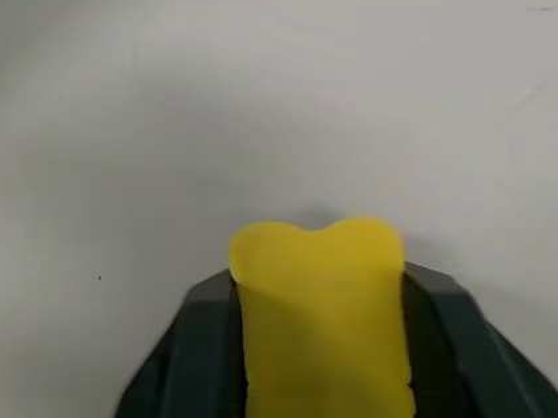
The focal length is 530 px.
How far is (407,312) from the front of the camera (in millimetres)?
85

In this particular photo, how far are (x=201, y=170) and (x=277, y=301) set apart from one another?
4.5 centimetres

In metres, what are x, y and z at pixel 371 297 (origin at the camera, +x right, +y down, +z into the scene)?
(0.015, 0.015, 0.088)

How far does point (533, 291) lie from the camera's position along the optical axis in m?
0.108

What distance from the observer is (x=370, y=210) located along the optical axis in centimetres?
11.8

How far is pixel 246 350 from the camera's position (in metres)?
0.082

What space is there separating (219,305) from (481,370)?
3.6 centimetres

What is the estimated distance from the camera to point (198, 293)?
0.262 feet

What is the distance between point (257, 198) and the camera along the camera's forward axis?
4.63 inches

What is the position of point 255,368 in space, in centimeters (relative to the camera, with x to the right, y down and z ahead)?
(-0.4, 2.5, 8.1)

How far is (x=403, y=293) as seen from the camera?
0.290 ft

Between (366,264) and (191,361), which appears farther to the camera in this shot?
(366,264)

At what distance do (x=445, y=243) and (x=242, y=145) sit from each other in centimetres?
5.1

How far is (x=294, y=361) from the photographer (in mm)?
81

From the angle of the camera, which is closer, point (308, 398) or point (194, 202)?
point (308, 398)

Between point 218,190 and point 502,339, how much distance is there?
0.224ft

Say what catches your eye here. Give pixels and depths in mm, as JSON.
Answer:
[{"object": "yellow eraser", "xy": [331, 360], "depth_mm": 82}]
